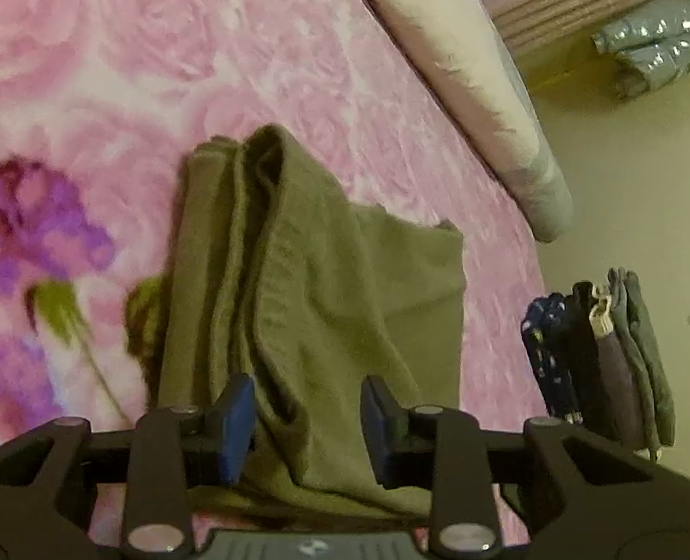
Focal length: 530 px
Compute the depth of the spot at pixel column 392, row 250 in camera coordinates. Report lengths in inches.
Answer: 11.6 in
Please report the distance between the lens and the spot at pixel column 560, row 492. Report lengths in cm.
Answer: 7.0 cm
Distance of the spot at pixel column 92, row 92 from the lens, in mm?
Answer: 207 mm
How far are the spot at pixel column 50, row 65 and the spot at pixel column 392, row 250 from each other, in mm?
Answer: 199 mm
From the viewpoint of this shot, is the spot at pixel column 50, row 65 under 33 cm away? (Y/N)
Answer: Y
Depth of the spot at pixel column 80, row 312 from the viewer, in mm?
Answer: 173 mm
